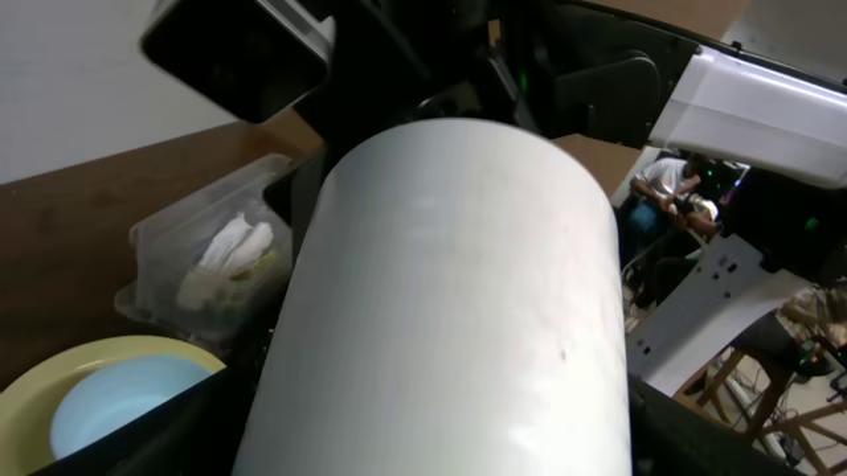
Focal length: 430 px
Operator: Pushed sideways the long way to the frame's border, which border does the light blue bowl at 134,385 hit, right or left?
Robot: right
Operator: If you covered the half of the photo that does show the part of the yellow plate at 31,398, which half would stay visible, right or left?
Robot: right
